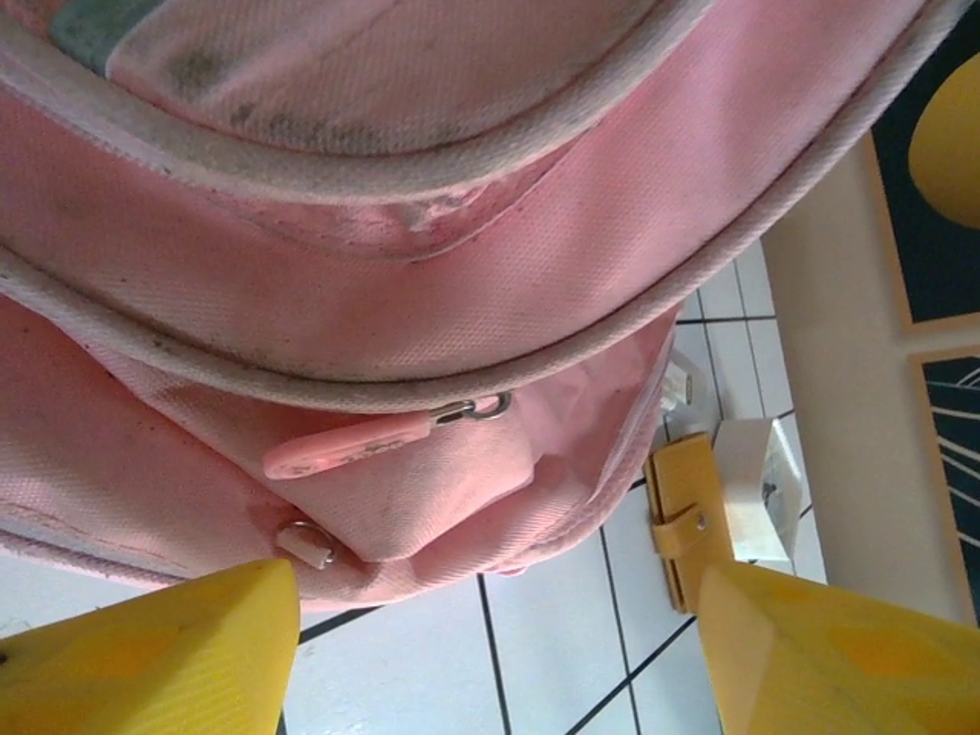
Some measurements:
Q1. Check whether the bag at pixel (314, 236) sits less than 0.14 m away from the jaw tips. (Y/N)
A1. Y

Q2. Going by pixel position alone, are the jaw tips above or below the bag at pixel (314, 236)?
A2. below

